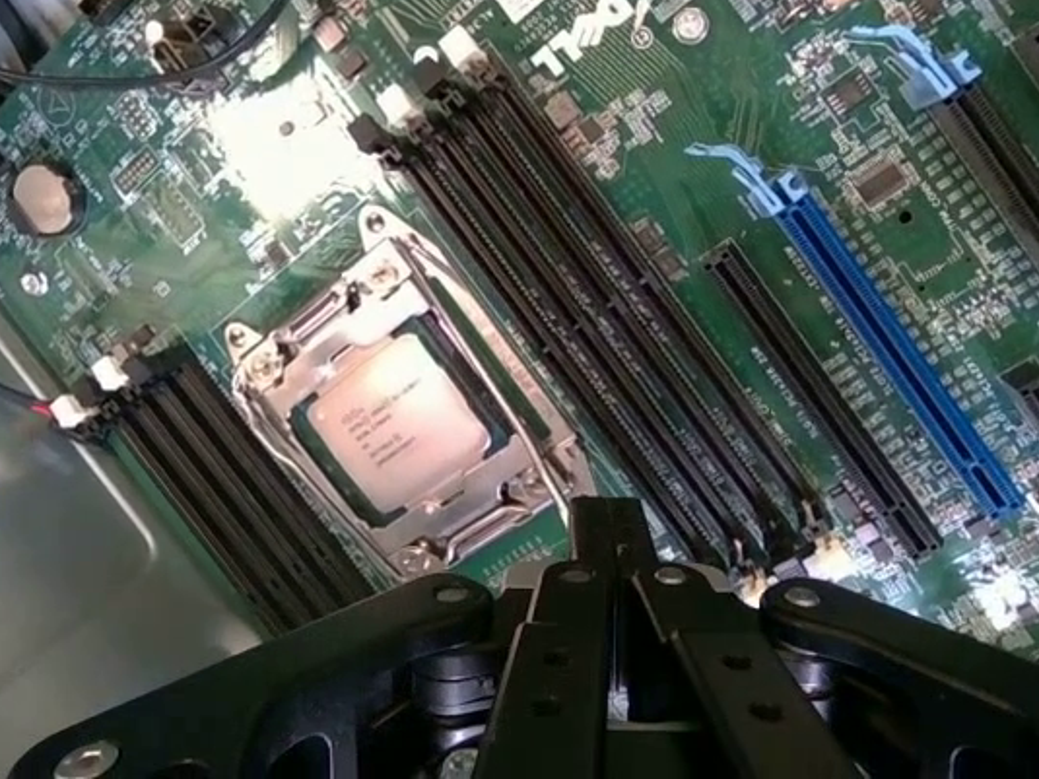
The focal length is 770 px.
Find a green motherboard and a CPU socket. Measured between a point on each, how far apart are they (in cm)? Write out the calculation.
Green motherboard: at (228, 197), depth ≈ 21.2 cm
CPU socket: at (401, 408), depth ≈ 20.6 cm
Difference in the image plane ≈ 7.6 cm
Depth difference = 21.2 − 20.6 = 0.6 cm
Straight-line distance = √(difference in the image plane² + depth difference²) = √(7.6² + 0.6²) = 7.6 cm
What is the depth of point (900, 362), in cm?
17.4
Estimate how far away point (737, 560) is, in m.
0.193
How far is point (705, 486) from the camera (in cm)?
19.5
